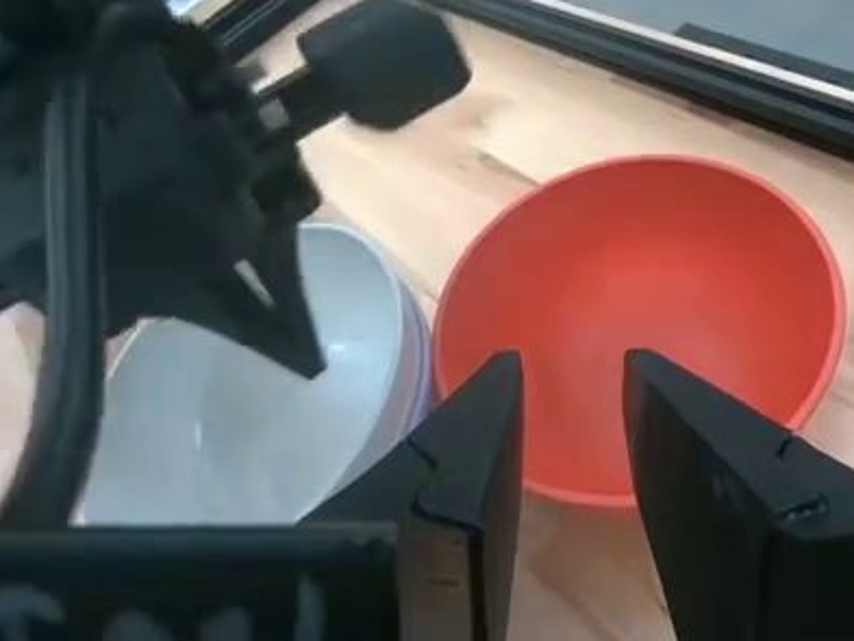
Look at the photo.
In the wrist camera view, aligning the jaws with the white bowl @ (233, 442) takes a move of 14 centimetres to the left and 15 centimetres down.
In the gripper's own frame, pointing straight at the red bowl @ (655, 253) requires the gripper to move down.
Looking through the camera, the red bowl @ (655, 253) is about 32 centimetres away.
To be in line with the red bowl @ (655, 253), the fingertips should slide 6 centimetres to the right.
